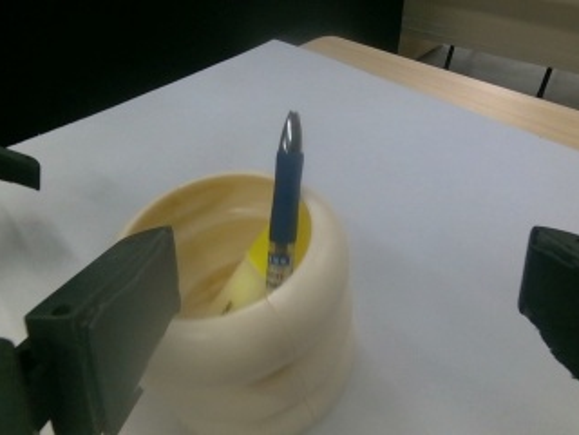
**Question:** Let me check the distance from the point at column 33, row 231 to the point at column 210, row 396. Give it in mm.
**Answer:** ~267 millimetres

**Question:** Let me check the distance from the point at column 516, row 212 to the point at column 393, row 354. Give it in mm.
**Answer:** ~144 millimetres

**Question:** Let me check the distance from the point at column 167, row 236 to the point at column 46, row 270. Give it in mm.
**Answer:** ~259 millimetres

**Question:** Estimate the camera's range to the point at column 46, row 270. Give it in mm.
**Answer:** ~300 millimetres

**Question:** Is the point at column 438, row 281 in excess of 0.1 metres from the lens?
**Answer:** yes

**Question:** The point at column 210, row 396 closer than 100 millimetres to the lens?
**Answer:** no

